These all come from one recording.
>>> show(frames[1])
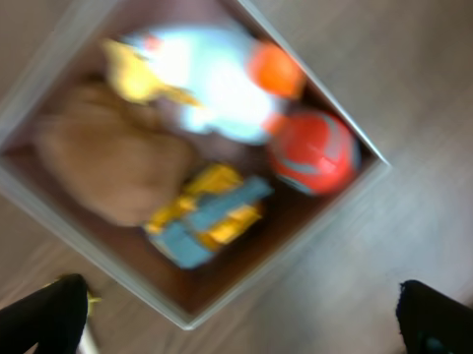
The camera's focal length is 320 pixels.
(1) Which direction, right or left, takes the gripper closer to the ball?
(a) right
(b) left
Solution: a
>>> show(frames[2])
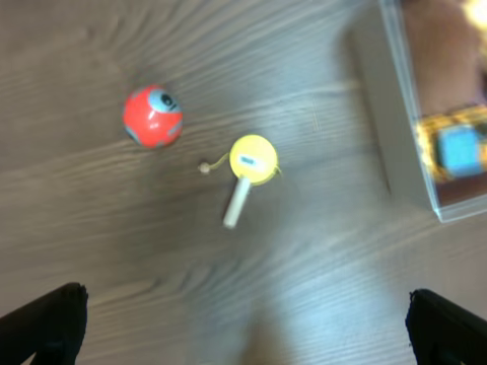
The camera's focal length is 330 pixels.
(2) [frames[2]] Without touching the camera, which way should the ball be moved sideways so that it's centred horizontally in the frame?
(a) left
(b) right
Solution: b
